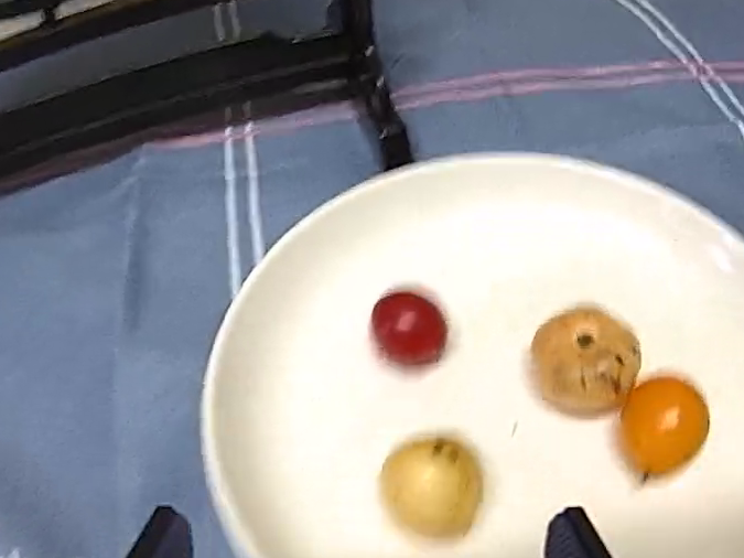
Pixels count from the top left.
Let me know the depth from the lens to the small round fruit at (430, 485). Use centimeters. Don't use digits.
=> twenty-two centimetres
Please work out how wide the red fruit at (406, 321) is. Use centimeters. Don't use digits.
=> three centimetres
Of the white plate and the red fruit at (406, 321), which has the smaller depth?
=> the red fruit
